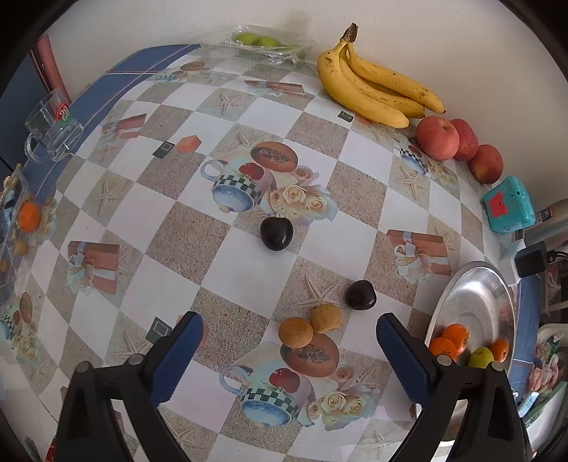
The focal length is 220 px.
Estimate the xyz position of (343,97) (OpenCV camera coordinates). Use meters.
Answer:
(0.079, -0.218, 0.249)

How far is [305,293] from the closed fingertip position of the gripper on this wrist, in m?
0.059

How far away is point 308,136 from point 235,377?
0.264 m

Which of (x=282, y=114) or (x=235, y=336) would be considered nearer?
(x=235, y=336)

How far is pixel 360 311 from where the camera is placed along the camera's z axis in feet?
0.619

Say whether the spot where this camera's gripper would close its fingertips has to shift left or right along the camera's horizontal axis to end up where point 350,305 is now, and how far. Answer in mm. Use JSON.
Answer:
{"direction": "right", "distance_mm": 55}

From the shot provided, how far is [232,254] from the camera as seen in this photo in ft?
0.618

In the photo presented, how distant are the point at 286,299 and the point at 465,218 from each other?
288 mm

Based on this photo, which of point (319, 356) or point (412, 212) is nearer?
point (319, 356)

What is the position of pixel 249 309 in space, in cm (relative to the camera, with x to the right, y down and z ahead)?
(-3.2, 5.0, 17.7)

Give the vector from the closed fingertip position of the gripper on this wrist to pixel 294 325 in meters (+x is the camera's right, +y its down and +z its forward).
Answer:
(0.005, 0.022, 0.030)

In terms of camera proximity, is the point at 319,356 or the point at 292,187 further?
the point at 292,187

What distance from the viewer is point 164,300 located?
0.549 ft

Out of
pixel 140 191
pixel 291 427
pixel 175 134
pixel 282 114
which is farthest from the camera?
pixel 282 114

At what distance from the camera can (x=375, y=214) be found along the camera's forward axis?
22.0 centimetres

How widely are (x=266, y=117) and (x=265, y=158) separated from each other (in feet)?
0.227

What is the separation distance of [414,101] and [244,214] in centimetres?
32.8

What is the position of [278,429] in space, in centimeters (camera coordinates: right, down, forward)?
(-0.8, 16.0, 14.7)

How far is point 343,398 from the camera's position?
16.2 centimetres

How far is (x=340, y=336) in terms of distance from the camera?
0.180 m

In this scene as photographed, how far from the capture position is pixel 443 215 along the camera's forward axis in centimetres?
23.5

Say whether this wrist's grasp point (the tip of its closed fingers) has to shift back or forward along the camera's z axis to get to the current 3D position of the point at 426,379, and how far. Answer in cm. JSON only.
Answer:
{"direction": "back", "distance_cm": 7.2}

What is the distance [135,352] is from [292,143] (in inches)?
10.80

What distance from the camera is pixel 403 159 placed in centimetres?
25.0

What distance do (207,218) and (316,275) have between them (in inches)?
4.48

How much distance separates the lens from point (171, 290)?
0.171 m

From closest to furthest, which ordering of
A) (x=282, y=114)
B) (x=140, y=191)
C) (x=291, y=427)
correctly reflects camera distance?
(x=291, y=427), (x=140, y=191), (x=282, y=114)
